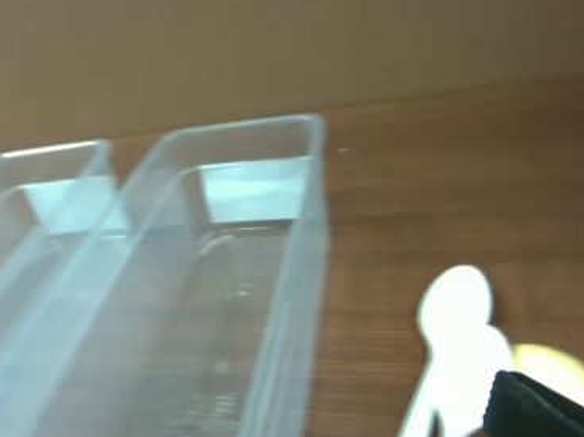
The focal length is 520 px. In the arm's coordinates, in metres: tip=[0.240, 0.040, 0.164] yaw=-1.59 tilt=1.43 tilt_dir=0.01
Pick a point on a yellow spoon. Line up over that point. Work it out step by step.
Yellow spoon: pixel (551, 366)
Where the gripper would land: below the image
Error right in the image: about 0.131 m
Error up in the image: about 0.123 m
Image right, in the arm's axes = (cos(yaw), sin(yaw)) = (cos(-1.59), sin(-1.59)) = (-0.019, -1.000)
Image up, in the arm's axes = (-sin(yaw), cos(yaw)) = (1.000, -0.019)
Move = error right * image right + error up * image up = 0.131 * (-0.019, -1.000) + 0.123 * (1.000, -0.019) = (0.121, -0.133) m
Goal = tip + move = (0.240, 0.040) + (0.121, -0.133) = (0.361, -0.093) m
Distance to move = sqrt(0.121^2 + (-0.133)^2) = 0.180 m
Lined up to begin with (within 0.02 m)? 0.180 >= 0.02, so no
